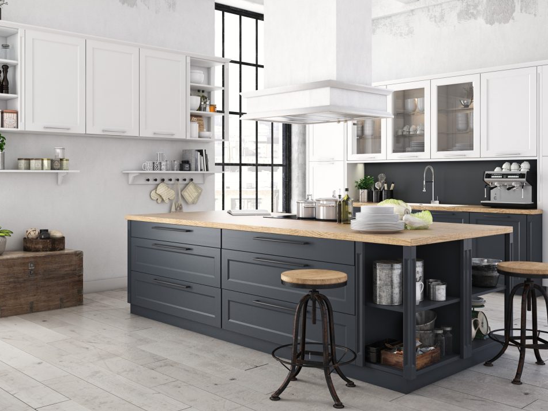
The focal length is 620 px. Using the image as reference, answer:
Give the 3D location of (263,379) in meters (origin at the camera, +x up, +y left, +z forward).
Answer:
(-0.98, 0.06, 3.55)

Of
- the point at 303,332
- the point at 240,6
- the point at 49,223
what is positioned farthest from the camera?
the point at 240,6

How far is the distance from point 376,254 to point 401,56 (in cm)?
494

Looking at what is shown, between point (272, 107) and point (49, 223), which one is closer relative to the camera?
point (272, 107)

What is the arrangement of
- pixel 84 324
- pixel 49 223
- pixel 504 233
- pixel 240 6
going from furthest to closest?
1. pixel 240 6
2. pixel 49 223
3. pixel 84 324
4. pixel 504 233

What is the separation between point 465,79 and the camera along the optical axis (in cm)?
670

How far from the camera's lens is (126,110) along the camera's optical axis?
19.6ft

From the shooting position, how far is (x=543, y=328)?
15.6 feet

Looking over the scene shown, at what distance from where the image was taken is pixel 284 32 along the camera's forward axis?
4313 mm

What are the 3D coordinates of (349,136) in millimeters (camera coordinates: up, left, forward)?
(865, -948, 7769)

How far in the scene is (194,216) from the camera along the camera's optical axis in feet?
16.0

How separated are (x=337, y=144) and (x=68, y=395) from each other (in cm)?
531

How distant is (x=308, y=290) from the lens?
139 inches

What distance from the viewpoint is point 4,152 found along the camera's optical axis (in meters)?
5.46

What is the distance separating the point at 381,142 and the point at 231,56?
7.05 ft

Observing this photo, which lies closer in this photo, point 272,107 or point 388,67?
point 272,107

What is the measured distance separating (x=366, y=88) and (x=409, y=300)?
156cm

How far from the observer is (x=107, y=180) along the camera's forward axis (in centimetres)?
627

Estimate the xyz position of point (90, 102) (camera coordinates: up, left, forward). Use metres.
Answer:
(0.96, 1.71, 5.67)

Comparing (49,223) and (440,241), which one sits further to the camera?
(49,223)

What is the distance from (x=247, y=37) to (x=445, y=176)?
3008mm

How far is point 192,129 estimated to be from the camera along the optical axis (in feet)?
21.6

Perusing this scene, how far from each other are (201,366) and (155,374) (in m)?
0.30
